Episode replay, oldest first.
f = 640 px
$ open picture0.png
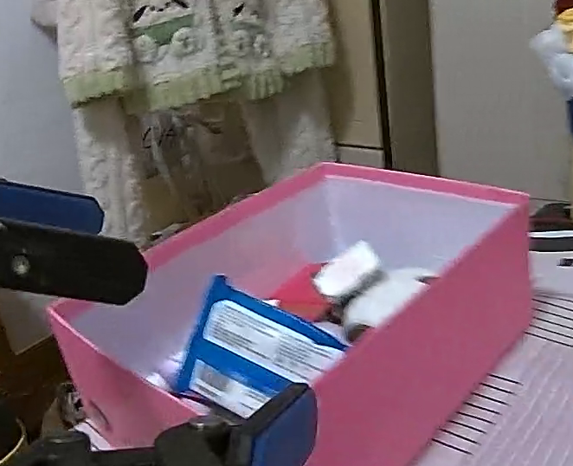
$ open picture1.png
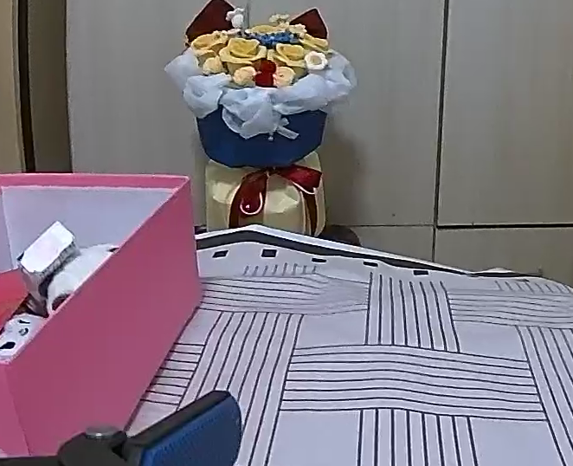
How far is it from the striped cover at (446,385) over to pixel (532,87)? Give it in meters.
About 0.86 m
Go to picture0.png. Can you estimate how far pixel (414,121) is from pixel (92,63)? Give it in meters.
About 0.74 m
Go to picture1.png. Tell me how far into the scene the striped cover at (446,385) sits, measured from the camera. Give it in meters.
About 0.44 m
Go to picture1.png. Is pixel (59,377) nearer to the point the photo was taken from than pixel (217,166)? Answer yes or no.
Yes
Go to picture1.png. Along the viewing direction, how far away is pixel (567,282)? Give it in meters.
About 1.25 m
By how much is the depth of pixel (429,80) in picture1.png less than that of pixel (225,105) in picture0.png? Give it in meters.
0.41 m
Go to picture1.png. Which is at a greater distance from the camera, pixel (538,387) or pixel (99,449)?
Pixel (538,387)
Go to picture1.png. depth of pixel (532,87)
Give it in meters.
About 1.13 m
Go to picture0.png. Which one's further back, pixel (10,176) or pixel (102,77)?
Pixel (10,176)
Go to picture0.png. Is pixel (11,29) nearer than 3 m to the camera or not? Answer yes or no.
Yes
